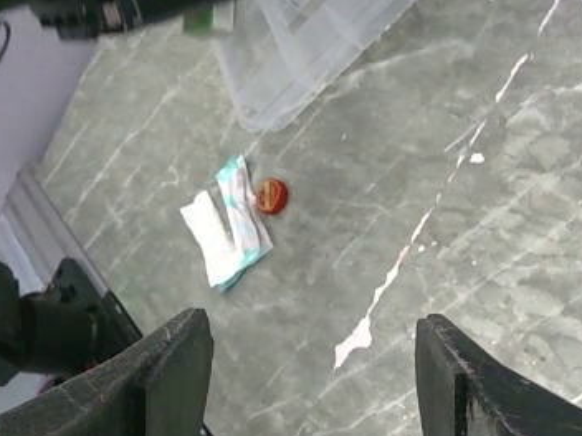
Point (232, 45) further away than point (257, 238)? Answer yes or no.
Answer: yes
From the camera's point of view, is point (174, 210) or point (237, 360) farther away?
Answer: point (174, 210)
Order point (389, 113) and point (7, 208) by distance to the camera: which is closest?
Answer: point (389, 113)
